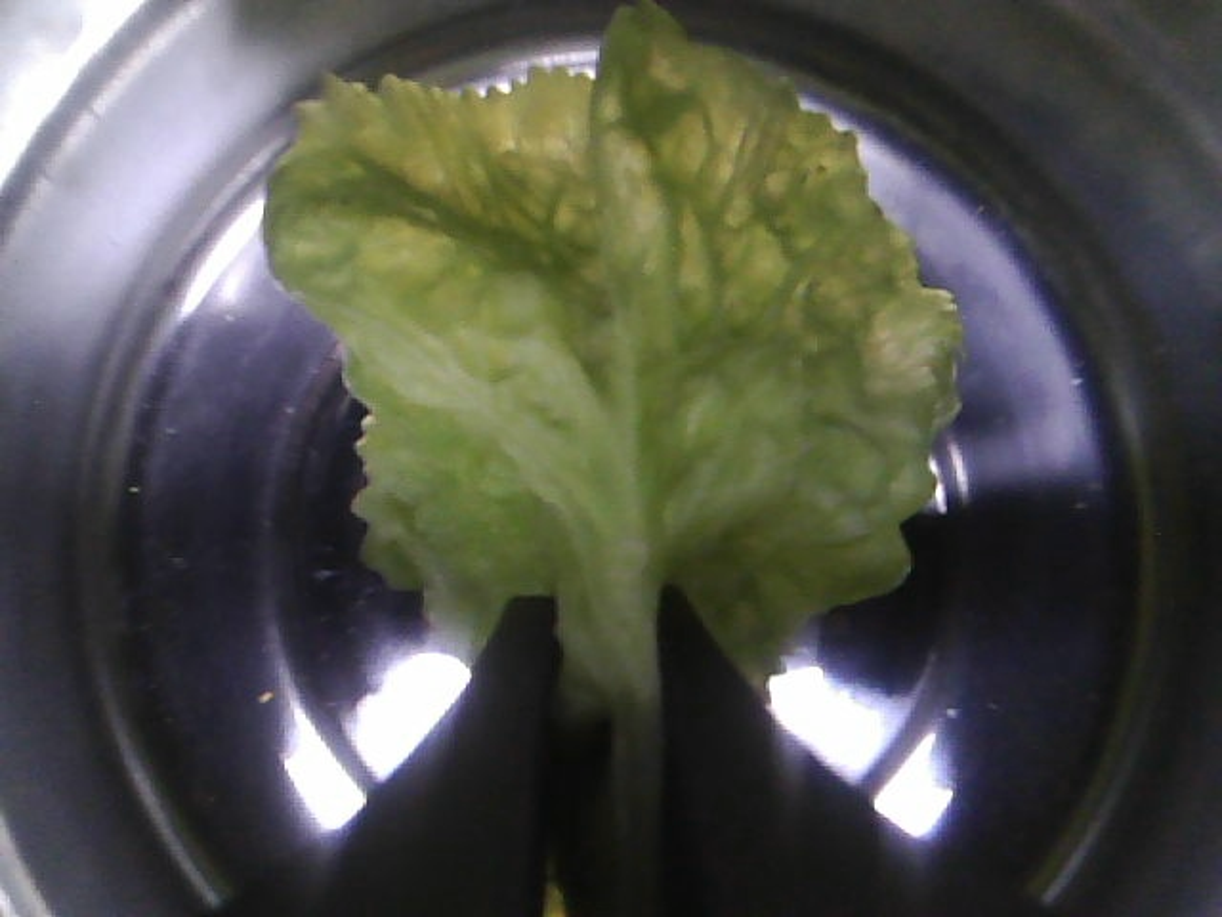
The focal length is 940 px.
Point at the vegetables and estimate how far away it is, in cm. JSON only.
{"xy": [611, 363], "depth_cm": 10.5}
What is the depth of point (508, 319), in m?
0.11
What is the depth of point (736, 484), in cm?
10.7
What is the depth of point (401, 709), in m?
0.15
